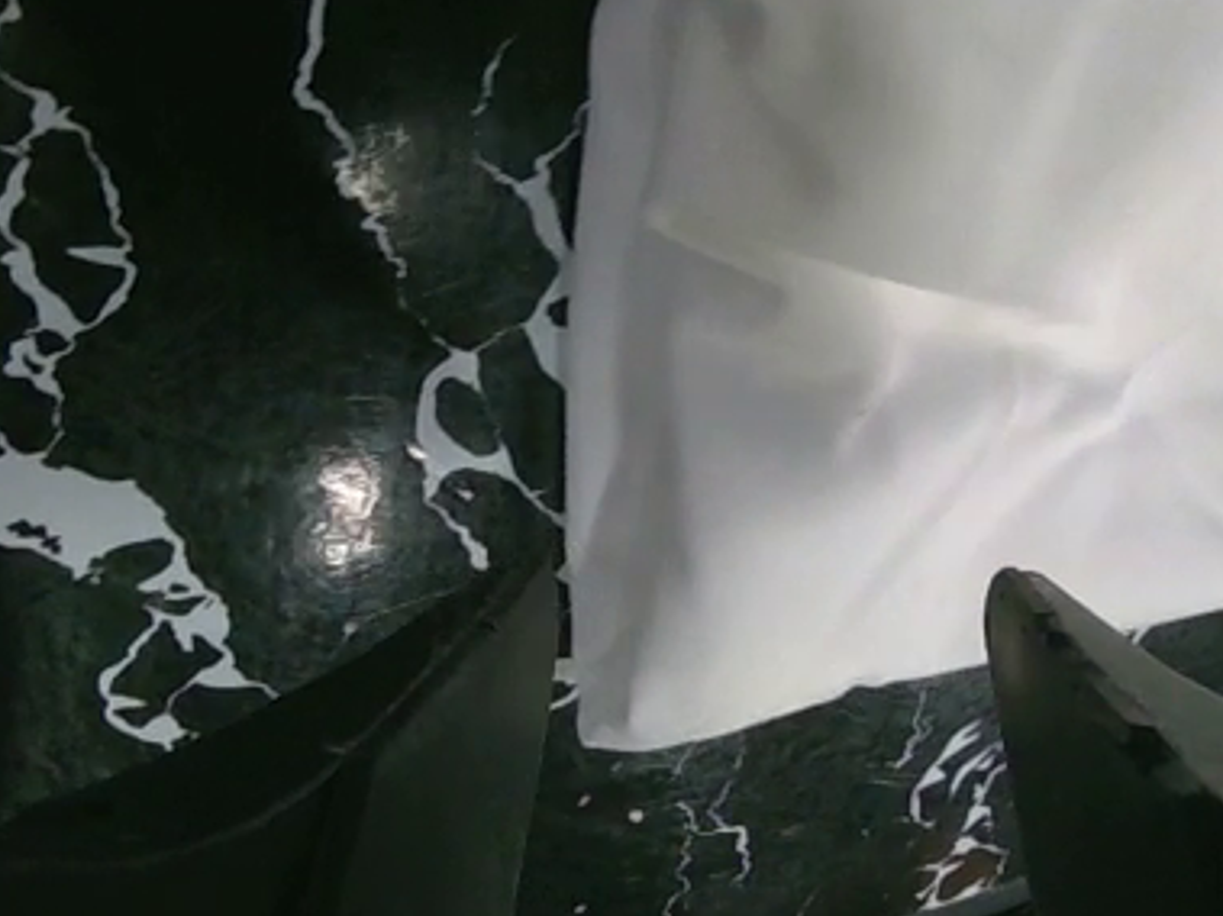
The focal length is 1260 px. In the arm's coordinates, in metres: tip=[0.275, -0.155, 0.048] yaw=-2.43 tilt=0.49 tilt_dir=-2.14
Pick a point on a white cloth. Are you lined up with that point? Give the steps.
White cloth: at (1211, 120)
Going straight down, the gripper lands at: (730, 528)
Error right in the image ≈ 0.053 m
Error up in the image ≈ 0.049 m
Image right, in the arm's axes = (cos(yaw), sin(yaw)) = (cos(-2.43), sin(-2.43)) = (-0.757, -0.653)
Image up, in the arm's axes = (-sin(yaw), cos(yaw)) = (0.653, -0.757)
Move = error right × image right + error up × image up = 0.053 × (-0.757, -0.653) + 0.049 × (0.653, -0.757) = (-0.008, -0.072) m
New position = tip + move = (0.275, -0.155) + (-0.008, -0.072) = (0.267, -0.227) m
Distance to move = √((-0.008)² + (-0.072)²) = 0.072 m
Lined up (within 0.02 m)? 0.072 ≥ 0.02, so no
